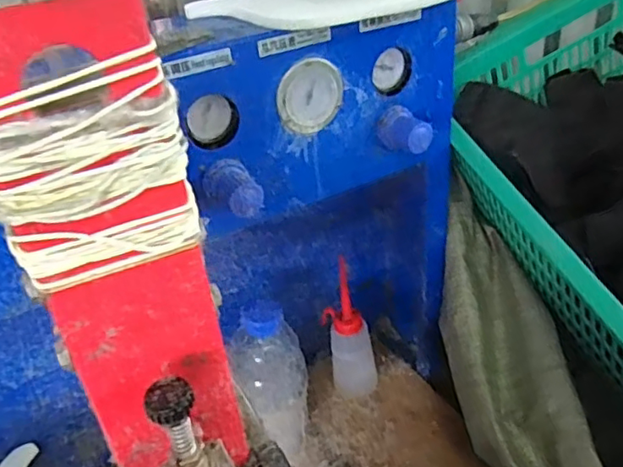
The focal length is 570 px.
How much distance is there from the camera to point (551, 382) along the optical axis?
513mm

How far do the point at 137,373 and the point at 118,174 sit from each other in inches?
3.57

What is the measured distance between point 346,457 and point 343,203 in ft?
0.916

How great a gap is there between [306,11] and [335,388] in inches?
17.42

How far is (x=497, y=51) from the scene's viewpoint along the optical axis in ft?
2.054

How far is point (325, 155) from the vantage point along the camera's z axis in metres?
0.481

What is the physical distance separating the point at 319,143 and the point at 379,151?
0.062m

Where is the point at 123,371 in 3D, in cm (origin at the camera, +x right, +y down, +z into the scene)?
(-7.6, 5.6, 23.4)

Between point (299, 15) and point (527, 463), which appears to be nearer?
point (299, 15)

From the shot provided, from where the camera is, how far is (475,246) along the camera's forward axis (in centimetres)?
61.7

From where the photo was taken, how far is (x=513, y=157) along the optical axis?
58.0 cm

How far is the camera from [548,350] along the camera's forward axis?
1.756ft

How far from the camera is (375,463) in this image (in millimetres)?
616

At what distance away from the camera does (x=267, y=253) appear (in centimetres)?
63.7

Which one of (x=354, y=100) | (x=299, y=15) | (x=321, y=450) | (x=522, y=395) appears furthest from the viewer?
(x=321, y=450)

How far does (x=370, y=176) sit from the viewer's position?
513 mm

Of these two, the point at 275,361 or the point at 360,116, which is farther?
the point at 275,361

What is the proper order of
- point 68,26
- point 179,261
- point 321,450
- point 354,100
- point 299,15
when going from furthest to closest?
point 321,450 > point 354,100 > point 299,15 > point 179,261 > point 68,26

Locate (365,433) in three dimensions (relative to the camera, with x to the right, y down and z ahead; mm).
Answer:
(61, 225, 648)

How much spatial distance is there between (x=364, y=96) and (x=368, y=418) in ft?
1.236

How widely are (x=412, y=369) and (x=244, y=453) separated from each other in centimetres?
44.5

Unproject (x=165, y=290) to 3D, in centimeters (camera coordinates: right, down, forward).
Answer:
(-5.7, 2.2, 22.7)

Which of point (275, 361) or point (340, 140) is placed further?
point (275, 361)
